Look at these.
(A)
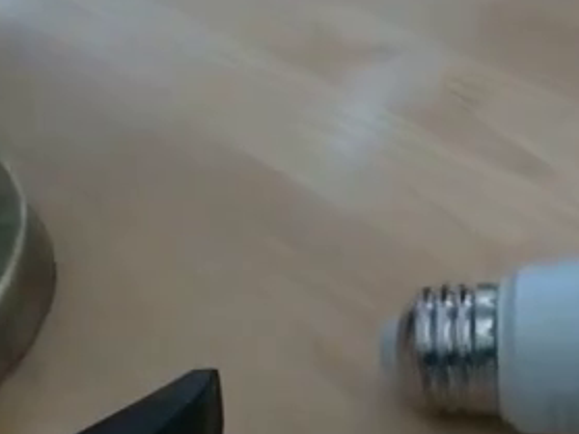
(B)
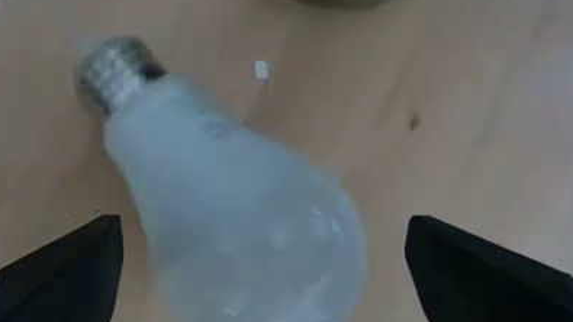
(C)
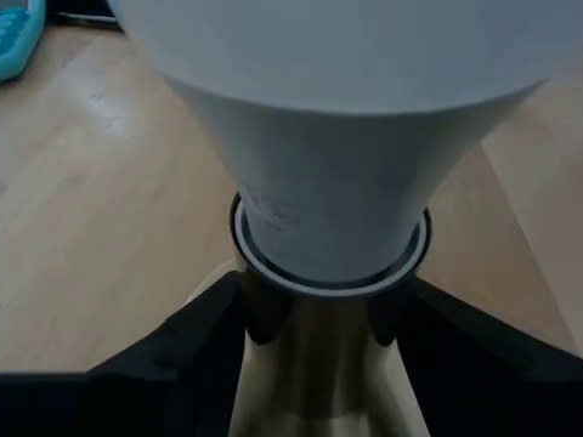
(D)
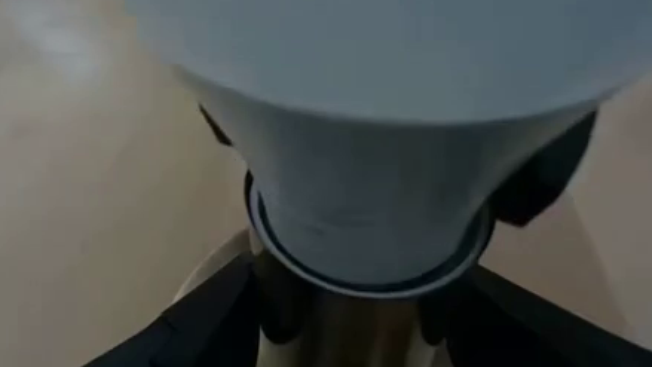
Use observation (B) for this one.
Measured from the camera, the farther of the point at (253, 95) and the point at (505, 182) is the point at (505, 182).
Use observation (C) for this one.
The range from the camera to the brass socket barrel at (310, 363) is 9.2cm.
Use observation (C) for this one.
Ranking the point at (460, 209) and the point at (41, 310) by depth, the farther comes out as the point at (460, 209).
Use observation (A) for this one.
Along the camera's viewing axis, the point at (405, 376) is 13.6cm out.
